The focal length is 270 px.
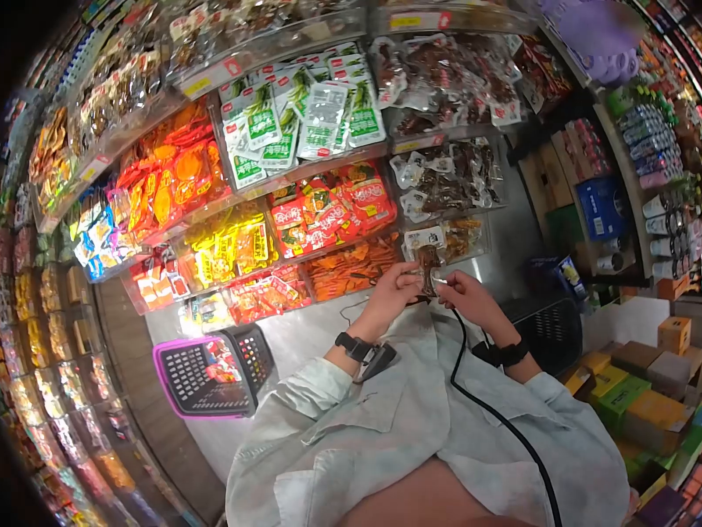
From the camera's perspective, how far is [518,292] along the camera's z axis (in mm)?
1322

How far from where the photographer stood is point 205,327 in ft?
2.888

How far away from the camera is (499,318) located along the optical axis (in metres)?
0.406

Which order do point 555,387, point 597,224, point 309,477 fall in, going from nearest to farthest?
point 309,477 → point 555,387 → point 597,224

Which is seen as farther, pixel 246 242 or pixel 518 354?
pixel 246 242

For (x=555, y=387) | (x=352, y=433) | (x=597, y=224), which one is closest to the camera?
(x=352, y=433)

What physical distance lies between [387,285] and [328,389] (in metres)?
0.206

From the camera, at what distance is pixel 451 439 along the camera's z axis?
20.8 cm

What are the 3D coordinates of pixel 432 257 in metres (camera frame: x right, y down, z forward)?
(0.161, -0.013, 0.519)

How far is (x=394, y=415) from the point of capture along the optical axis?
27.4cm

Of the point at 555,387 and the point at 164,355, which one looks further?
the point at 164,355

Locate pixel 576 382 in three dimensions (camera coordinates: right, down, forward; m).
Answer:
(1.248, 0.679, 1.009)

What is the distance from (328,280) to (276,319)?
2.615ft

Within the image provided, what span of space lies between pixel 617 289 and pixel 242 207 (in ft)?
6.060

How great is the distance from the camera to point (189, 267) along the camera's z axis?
27.55 inches

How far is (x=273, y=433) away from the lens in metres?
0.295

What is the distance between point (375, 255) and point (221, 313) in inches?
22.84

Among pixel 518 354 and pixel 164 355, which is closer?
pixel 518 354

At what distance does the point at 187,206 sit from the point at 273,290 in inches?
15.87

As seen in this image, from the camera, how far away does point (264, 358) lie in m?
1.387

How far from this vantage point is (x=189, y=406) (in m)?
1.095

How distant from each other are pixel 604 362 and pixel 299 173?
1.914 metres

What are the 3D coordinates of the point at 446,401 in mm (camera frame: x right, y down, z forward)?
(110, 165, 277)
